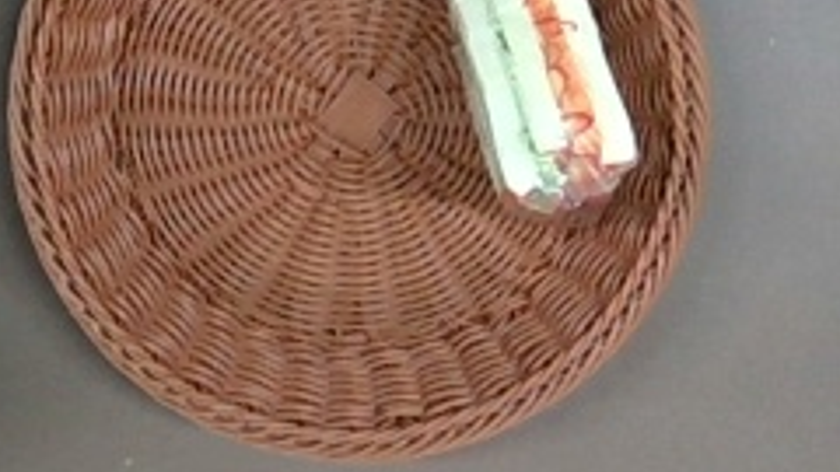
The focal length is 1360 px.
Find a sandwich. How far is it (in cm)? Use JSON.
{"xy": [537, 33], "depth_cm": 51.7}
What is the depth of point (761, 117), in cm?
61.8
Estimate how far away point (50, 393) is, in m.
0.640
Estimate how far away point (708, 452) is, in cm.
64.1
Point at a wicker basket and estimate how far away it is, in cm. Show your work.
Position in the image: (232, 270)
Edge pixels: (8, 113), (708, 113)
Apparent span = 708 - 8 = 700 px
Real span ≈ 29.4 cm
Distance = focal length × real span / apparent span = 1360 × 29.4 / 700 = 57.1 cm
